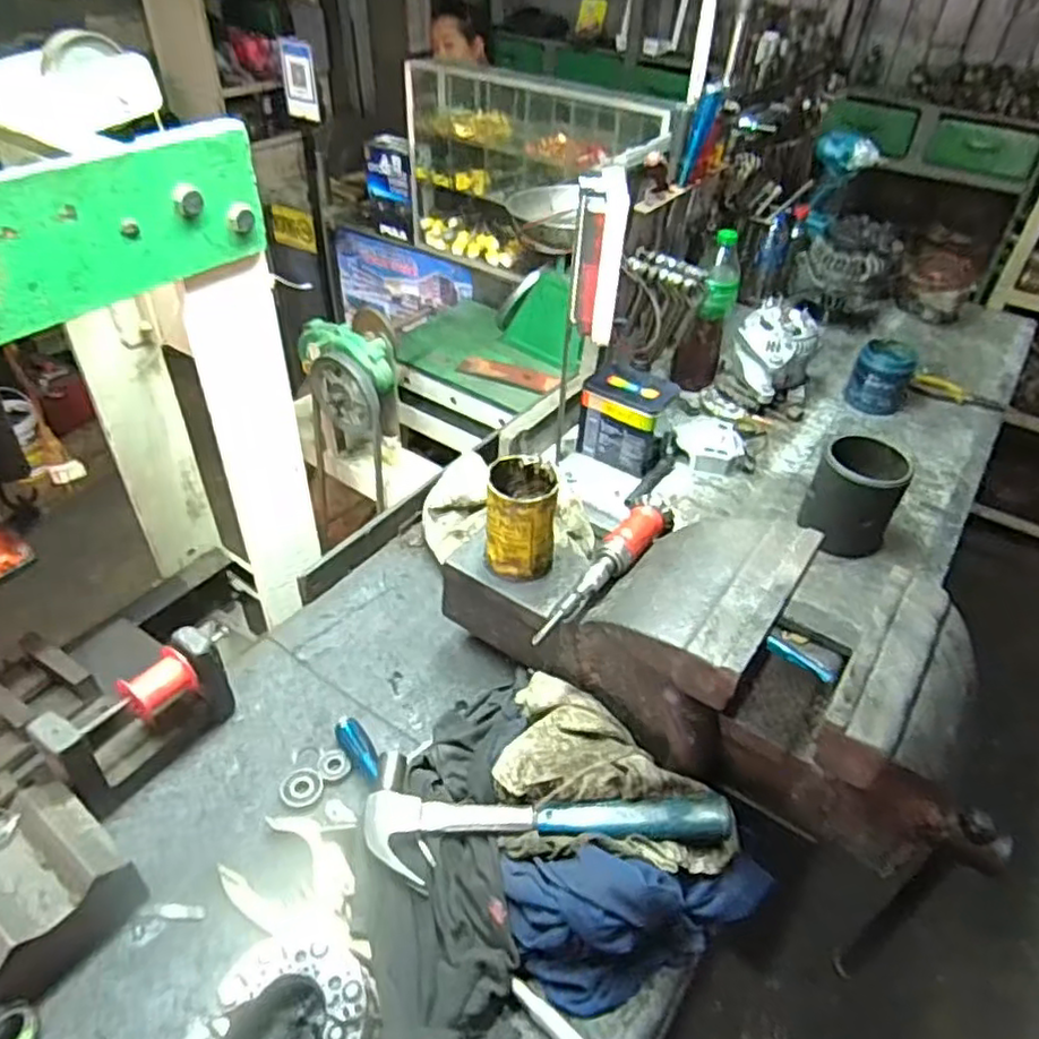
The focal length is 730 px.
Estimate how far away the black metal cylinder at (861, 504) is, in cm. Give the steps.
Opposite edges: (879, 439), (827, 554)
Actual size ≈ 17.0 cm
Size in the image = √((879 - 827)² + (554 - 439)²) = 126 px
Distance from the camera = focal length · actual size / size in the image = 730 · 17.0 / 126 = 98.5 cm
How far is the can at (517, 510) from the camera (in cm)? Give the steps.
Opposite edges: (525, 456), (516, 580)
Actual size ≈ 13.2 cm
Size in the image = √((525 - 516)² + (580 - 456)²) = 124 px
Distance from the camera = focal length · actual size / size in the image = 730 · 13.2 / 124 = 77.7 cm
